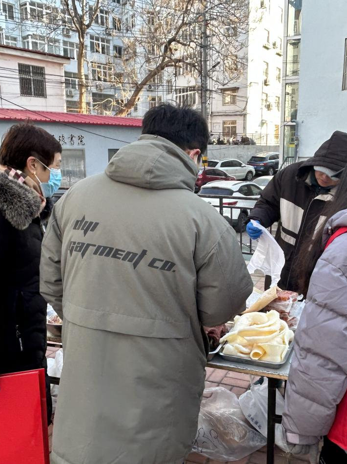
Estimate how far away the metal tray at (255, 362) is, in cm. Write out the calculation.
Opposite edges: (217, 354), (291, 352)
Actual size ≈ 35.7 cm
Apparent size = sqrt((291 - 217)^2 + (354 - 352)^2) = 74 px
Focal length ≈ 410 px
Distance from the camera = focal length * actual size / apparent size = 410 * 35.7 / 74 = 197.8 cm
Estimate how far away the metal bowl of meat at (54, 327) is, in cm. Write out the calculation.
Opposite edges: (55, 314), (55, 337)
Actual size ≈ 13.9 cm
Apparent size = 337 - 314 = 23 px
Distance from the camera = focal length * actual size / apparent size = 410 * 13.9 / 23 = 247.8 cm
